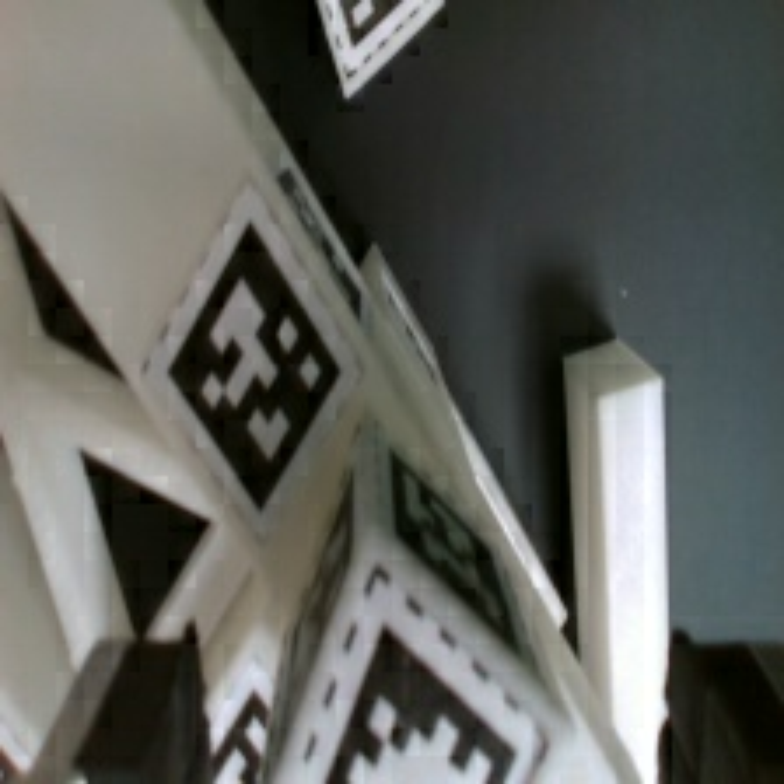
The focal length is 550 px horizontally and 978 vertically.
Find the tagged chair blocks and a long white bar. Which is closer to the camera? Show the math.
Tagged chair blocks: pixel (264, 351), depth ≈ 9.2 cm
Long white bar: pixel (617, 526), depth ≈ 17.9 cm
Comparison: 9.2 < 17.9
Closer to the camera: tagged chair blocks
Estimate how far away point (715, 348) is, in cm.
20.7
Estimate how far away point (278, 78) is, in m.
0.180
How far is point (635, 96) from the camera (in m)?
0.190
